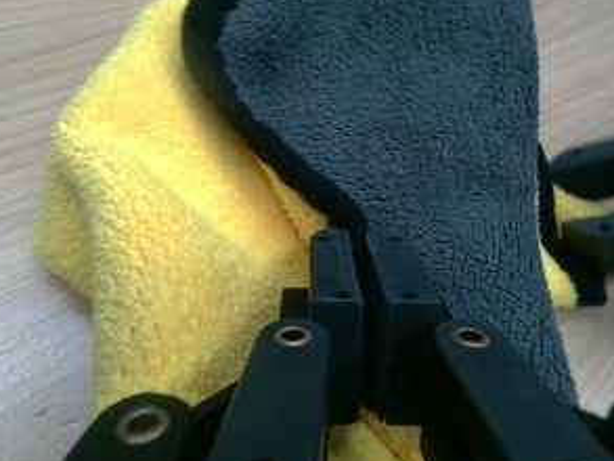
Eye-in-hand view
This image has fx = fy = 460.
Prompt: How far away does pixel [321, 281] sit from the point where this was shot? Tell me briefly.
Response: 8.1 centimetres or so.

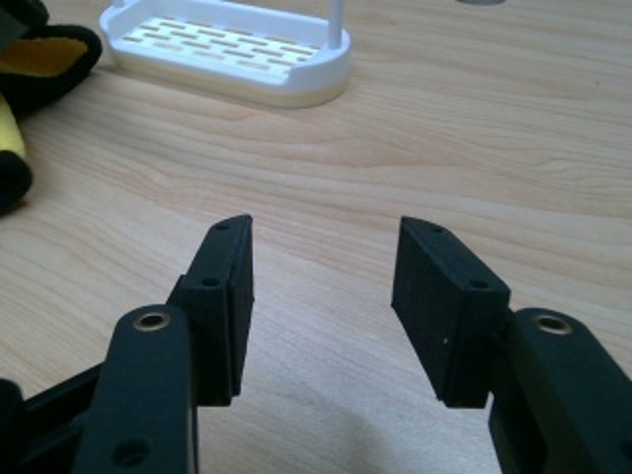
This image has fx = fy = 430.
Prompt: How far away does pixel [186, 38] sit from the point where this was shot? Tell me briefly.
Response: 27.5 centimetres or so.

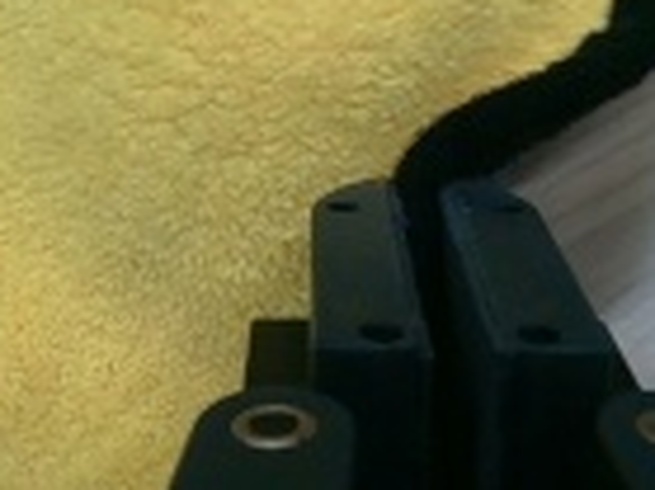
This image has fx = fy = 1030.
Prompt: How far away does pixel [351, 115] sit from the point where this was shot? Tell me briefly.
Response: 11.3 centimetres or so.

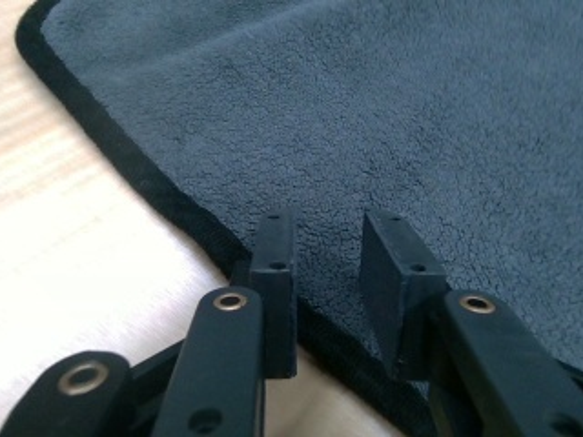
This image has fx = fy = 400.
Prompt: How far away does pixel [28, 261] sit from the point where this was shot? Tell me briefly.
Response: 11.0 centimetres or so.

